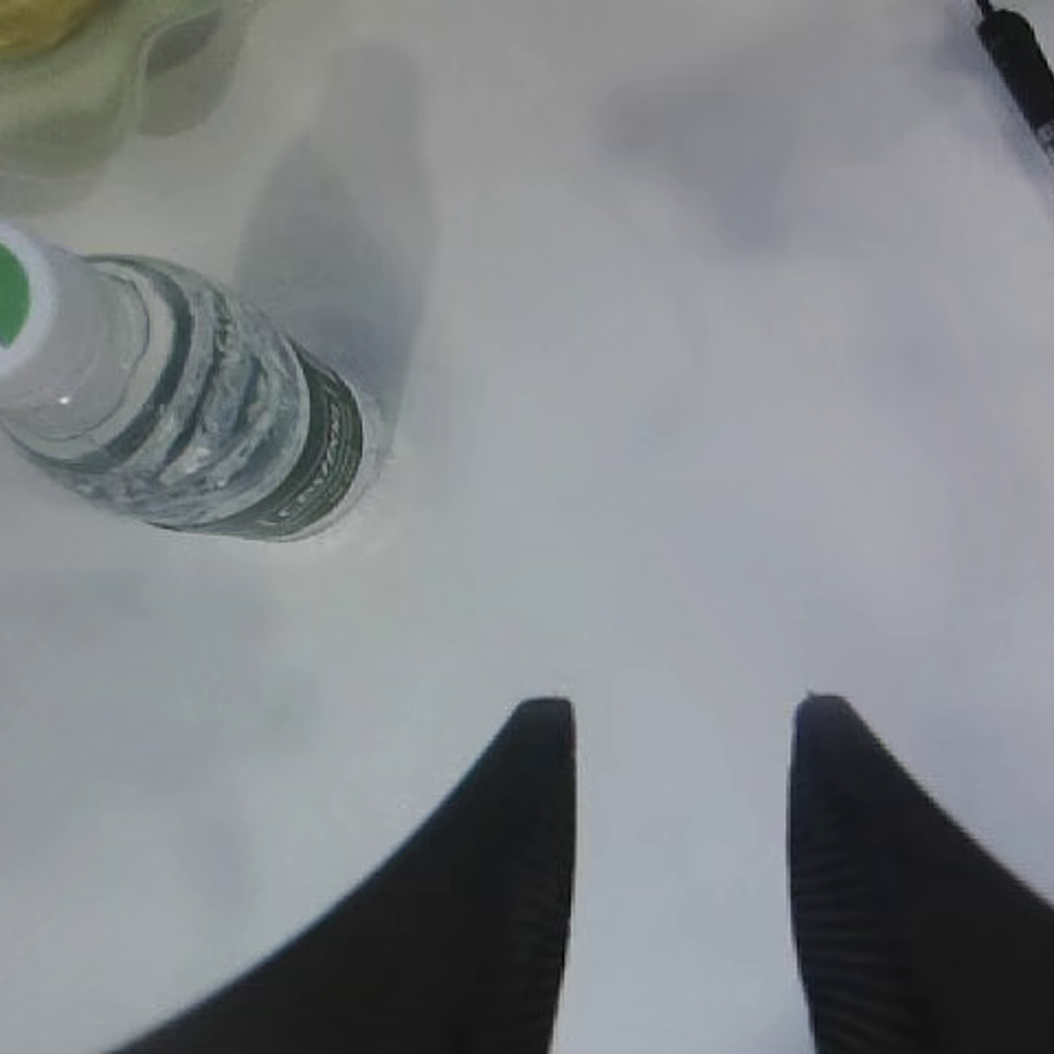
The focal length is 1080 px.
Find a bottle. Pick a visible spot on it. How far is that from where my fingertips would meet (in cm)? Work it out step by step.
Where the fingertips would meet: pixel (683, 774), depth ≈ 12.0 cm
Bottle: pixel (146, 385), depth ≈ 22.6 cm
Forward = object depth − fingertip depth = 22.6 − 12.0 = 10.6 cm
Right of the fingertips ≈ -11.0 cm
Down from the fingertips ≈ -5.3 cm
Total distance = √(forward² + right² + down²) = √(10.6² + (-11.0)² + (-5.3)²) = 16.2 cm
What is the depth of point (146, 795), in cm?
35.4
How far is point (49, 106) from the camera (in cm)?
35.6
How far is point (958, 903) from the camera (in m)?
0.079
